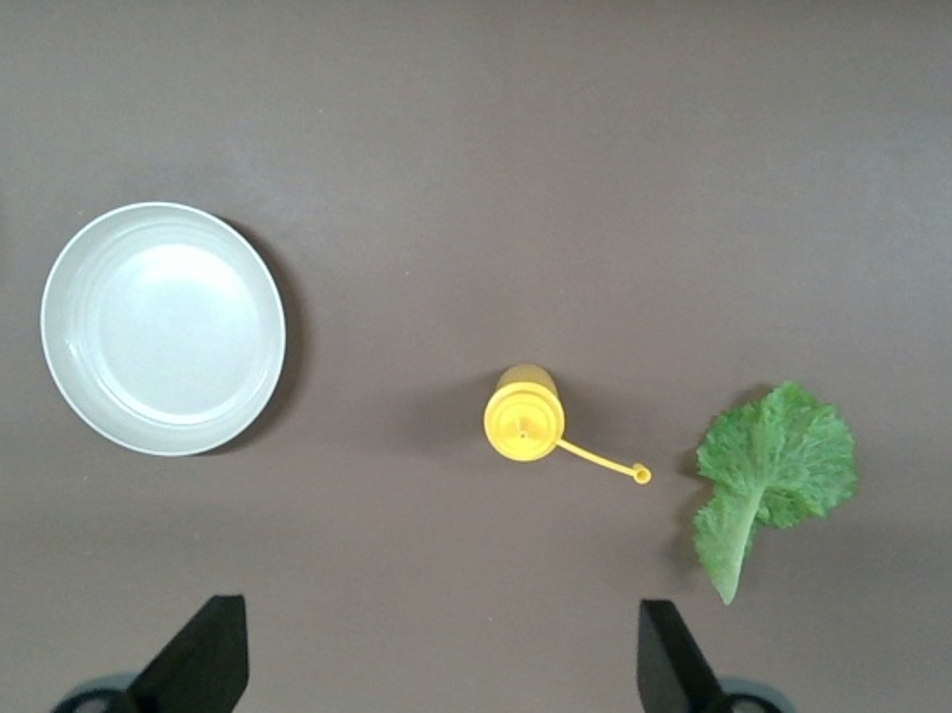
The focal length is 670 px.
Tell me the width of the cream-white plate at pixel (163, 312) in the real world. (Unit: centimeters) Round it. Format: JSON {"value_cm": 20}
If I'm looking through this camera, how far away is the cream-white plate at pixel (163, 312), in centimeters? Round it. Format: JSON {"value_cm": 54}
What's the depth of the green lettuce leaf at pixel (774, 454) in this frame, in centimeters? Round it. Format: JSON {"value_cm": 51}
